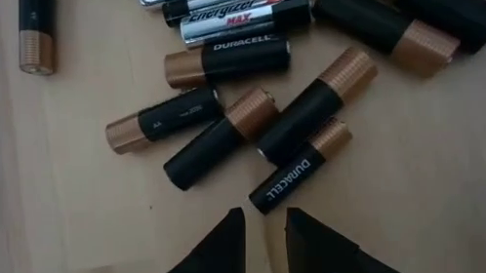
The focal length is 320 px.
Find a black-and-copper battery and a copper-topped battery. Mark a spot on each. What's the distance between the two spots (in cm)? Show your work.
Black-and-copper battery: at (235, 129), depth ~ 11.8 cm
Copper-topped battery: at (418, 45), depth ~ 10.3 cm
Difference in the image plane ~ 6.5 cm
Depth difference = 11.8 - 10.3 = 1.5 cm
Total distance = sqrt(difference in the image plane**2 + depth difference**2) = sqrt(6.5**2 + 1.5**2) = 6.7 cm
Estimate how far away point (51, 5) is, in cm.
15.1
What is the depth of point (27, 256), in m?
0.149
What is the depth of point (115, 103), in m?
0.142
